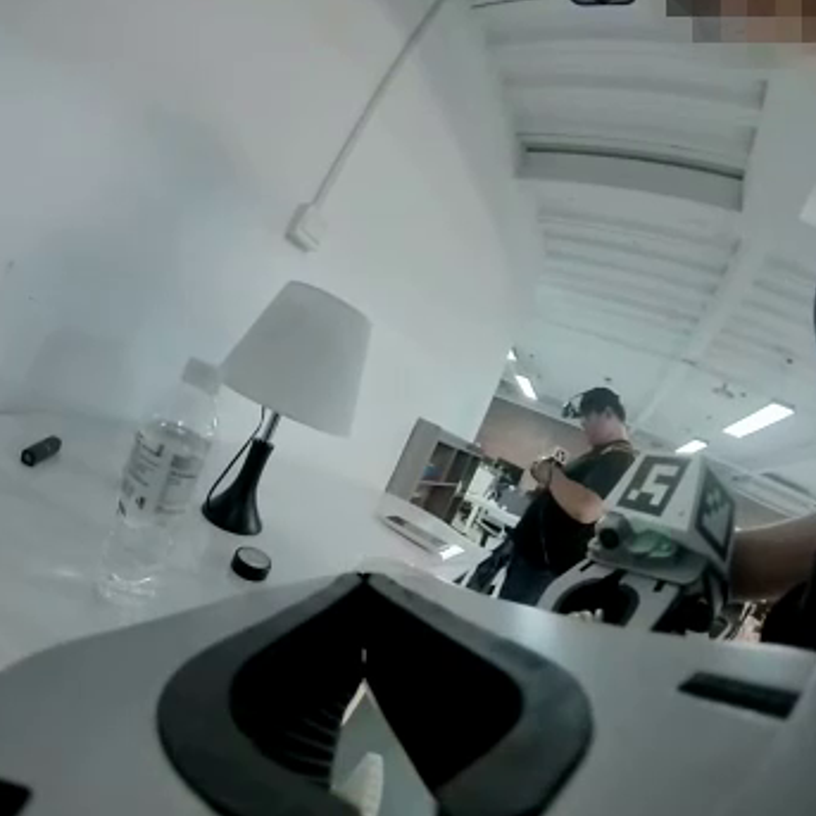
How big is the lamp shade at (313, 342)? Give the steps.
Actual size: about 16.7 cm
Edges: (279, 413), (336, 298)
Apparent size = sqrt((336 - 279)^2 + (413 - 298)^2) = 128 px
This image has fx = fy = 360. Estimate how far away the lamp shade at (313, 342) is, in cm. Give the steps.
Distance from the camera = focal length * actual size / apparent size = 360 * 16.7 / 128 = 47.0 cm
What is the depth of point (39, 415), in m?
0.50
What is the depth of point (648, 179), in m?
1.27
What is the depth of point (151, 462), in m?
0.25
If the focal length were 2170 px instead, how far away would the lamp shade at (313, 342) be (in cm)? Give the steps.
Distance from the camera = focal length * actual size / apparent size = 2170 * 16.7 / 128 = 283.1 cm
